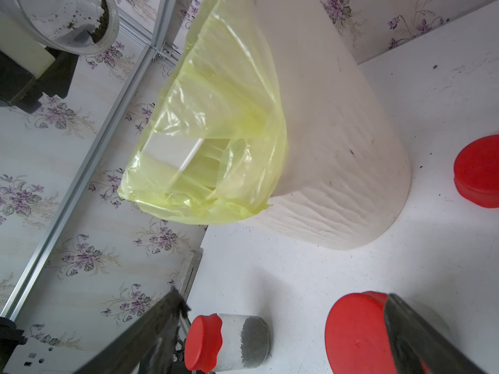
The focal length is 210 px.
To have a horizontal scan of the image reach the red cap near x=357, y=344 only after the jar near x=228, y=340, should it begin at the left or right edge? Left.
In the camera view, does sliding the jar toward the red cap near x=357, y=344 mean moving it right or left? Right.
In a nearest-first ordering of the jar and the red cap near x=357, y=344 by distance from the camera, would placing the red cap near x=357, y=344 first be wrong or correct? Correct.
